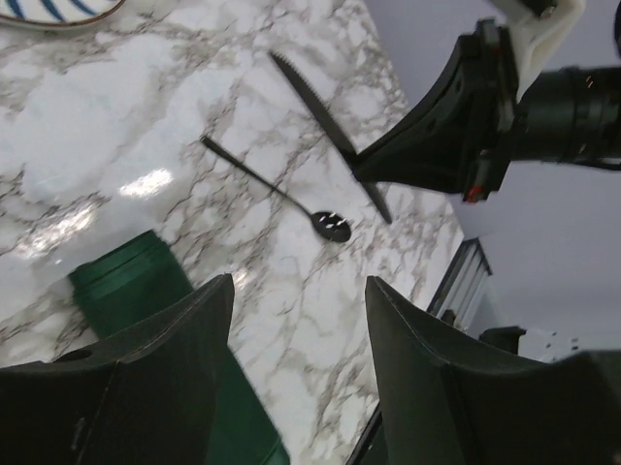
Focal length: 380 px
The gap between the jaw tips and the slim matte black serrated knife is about 0.145 metres.
